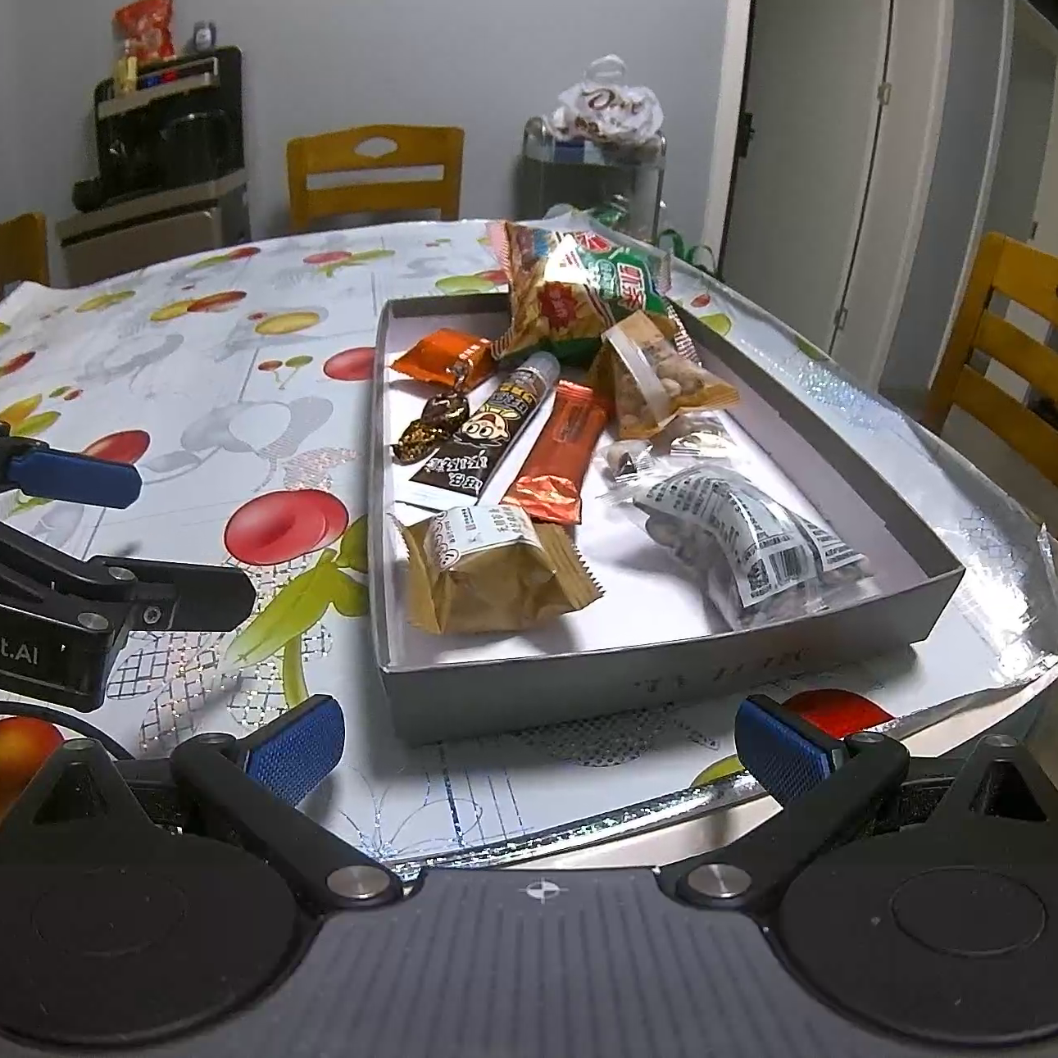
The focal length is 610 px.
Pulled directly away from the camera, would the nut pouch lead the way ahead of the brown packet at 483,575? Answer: yes
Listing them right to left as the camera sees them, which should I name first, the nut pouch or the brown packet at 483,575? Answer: the nut pouch
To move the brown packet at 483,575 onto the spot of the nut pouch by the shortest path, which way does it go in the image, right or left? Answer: right
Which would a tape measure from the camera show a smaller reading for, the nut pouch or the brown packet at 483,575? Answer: the brown packet
